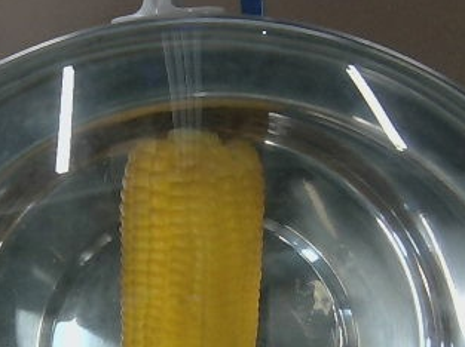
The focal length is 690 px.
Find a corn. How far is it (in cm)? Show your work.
Position in the image: (192, 195)
Edge pixels: (122, 266), (260, 266)
Apparent size = 260 - 122 = 138 px
Physical size ≈ 4.9 cm
Depth = focal length · physical size / apparent size = 690 · 4.9 / 138 = 24.5 cm
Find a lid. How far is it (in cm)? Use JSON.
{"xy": [446, 319], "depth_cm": 25.9}
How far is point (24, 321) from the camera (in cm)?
27.8
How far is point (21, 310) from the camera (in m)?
0.28
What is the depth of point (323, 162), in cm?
25.4
